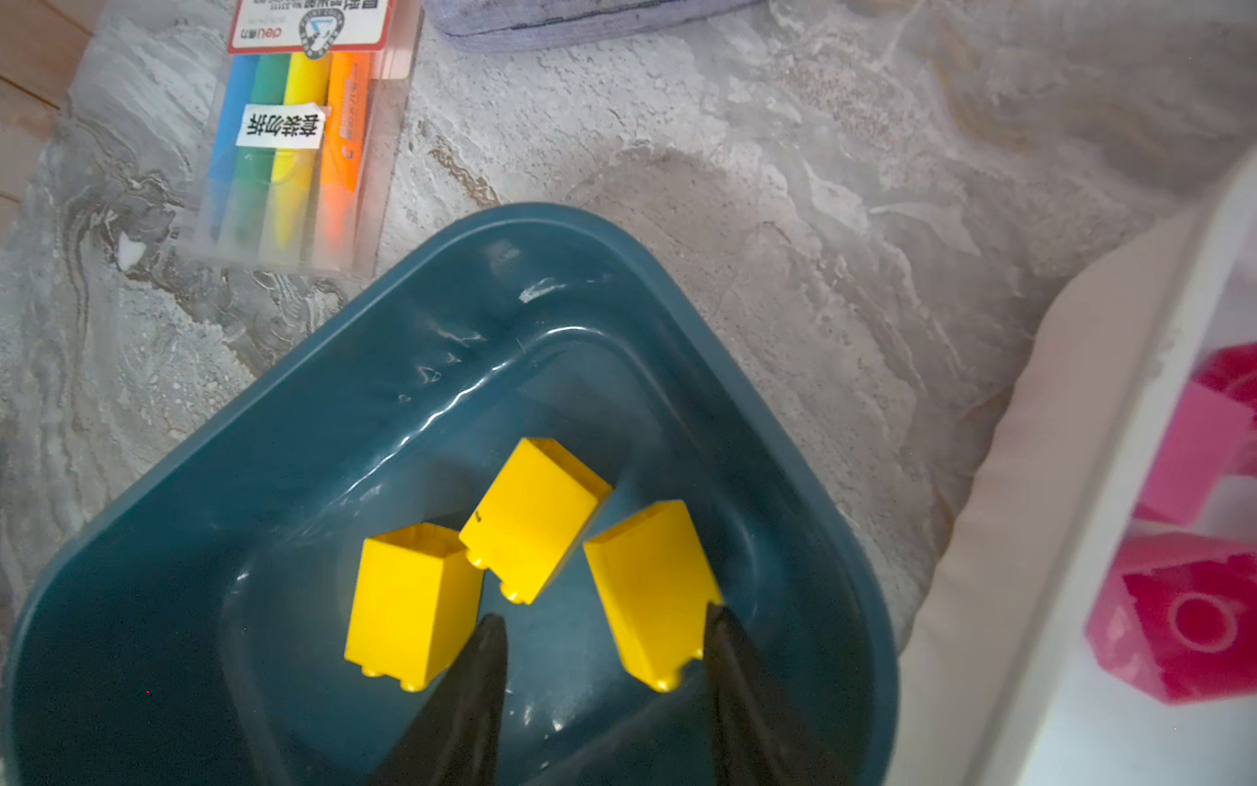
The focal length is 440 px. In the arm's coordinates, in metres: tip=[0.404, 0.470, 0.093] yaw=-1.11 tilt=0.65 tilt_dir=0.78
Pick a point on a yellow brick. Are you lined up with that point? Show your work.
Yellow brick: pixel (647, 591)
Where the gripper would land, going straight down: (621, 587)
Error right in the picture: about 0.007 m
Error up in the picture: about -0.001 m
Picture right, in the arm's axes = (cos(yaw), sin(yaw)) = (cos(-1.11), sin(-1.11)) = (0.445, -0.896)
Picture up, in the arm's axes = (-sin(yaw), cos(yaw)) = (0.896, 0.445)
Move = error right * picture right + error up * picture up = 0.007 * (0.445, -0.896) + (-0.001) * (0.896, 0.445) = (0.002, -0.007) m
Goal = tip + move = (0.404, 0.470) + (0.002, -0.007) = (0.406, 0.463) m
Distance to move = sqrt(0.002^2 + (-0.007)^2) = 0.007 m
Lined up (within 0.02 m)? 0.007 < 0.02, so yes
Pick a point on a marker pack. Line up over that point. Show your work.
Marker pack: pixel (292, 136)
Where the gripper would land, going straight down: (621, 587)
Error right in the picture: about -0.154 m
Error up in the picture: about 0.173 m
Picture right, in the arm's axes = (cos(yaw), sin(yaw)) = (cos(-1.11), sin(-1.11)) = (0.445, -0.896)
Picture up, in the arm's axes = (-sin(yaw), cos(yaw)) = (0.896, 0.445)
Move = error right * picture right + error up * picture up = -0.154 * (0.445, -0.896) + 0.173 * (0.896, 0.445) = (0.086, 0.215) m
Goal = tip + move = (0.404, 0.470) + (0.086, 0.215) = (0.490, 0.685) m
Distance to move = sqrt(0.086^2 + 0.215^2) = 0.232 m
Lined up before the move (within 0.02 m)? 0.232 >= 0.02, so no
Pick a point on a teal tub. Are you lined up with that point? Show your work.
Teal tub: pixel (272, 421)
Where the gripper would land, going straight down: (621, 587)
Error right in the picture: about -0.109 m
Error up in the picture: about 0.046 m
Picture right, in the arm's axes = (cos(yaw), sin(yaw)) = (cos(-1.11), sin(-1.11)) = (0.445, -0.896)
Picture up, in the arm's axes = (-sin(yaw), cos(yaw)) = (0.896, 0.445)
Move = error right * picture right + error up * picture up = -0.109 * (0.445, -0.896) + 0.046 * (0.896, 0.445) = (-0.007, 0.118) m
Goal = tip + move = (0.404, 0.470) + (-0.007, 0.118) = (0.397, 0.588) m
Distance to move = sqrt((-0.007)^2 + 0.118^2) = 0.118 m
Lined up (within 0.02 m)? 0.118 >= 0.02, so no
